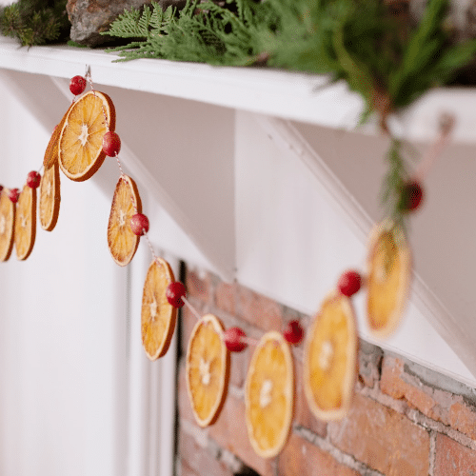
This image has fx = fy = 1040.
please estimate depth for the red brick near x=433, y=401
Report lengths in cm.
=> 90.4 centimetres
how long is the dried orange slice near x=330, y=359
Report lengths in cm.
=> 7.5 centimetres
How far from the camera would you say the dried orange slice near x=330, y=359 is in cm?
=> 60.9 centimetres
